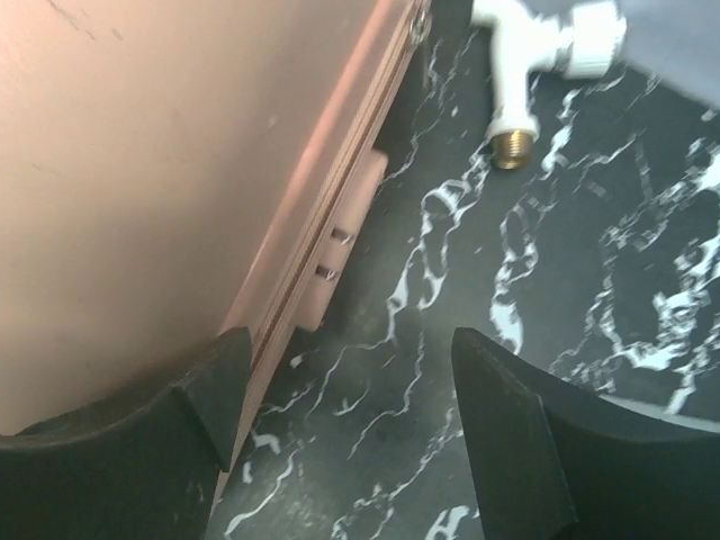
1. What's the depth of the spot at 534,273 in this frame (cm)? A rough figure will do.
28cm.
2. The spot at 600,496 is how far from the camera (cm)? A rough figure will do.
6cm.
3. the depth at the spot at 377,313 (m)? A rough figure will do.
0.28m.
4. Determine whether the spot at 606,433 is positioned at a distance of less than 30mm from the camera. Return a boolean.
False
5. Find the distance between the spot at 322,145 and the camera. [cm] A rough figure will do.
16cm.
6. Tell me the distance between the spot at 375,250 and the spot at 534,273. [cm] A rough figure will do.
9cm.
